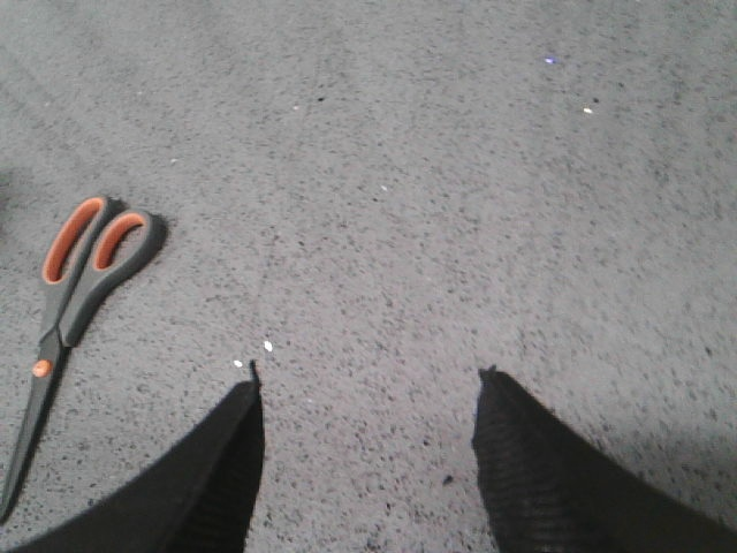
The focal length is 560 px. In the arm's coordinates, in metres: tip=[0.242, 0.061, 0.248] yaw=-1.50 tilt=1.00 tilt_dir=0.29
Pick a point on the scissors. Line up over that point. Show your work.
Scissors: pixel (85, 265)
Where the gripper would land: (488, 528)
Offset right in the picture ≈ -0.224 m
Offset up in the picture ≈ 0.164 m
Picture right, in the arm's axes = (cos(yaw), sin(yaw)) = (cos(-1.50), sin(-1.50)) = (0.071, -0.997)
Picture up, in the arm's axes = (-sin(yaw), cos(yaw)) = (0.997, 0.071)
Move = offset right · picture right + offset up · picture up = -0.224 · (0.071, -0.997) + 0.164 · (0.997, 0.071) = (0.148, 0.235) m
New position = tip + move = (0.242, 0.061) + (0.148, 0.235) = (0.390, 0.296) m
Length of the move = √(0.148² + 0.235²) = 0.278 m
Already lined up (within 0.02 m)? 0.278 ≥ 0.02, so no
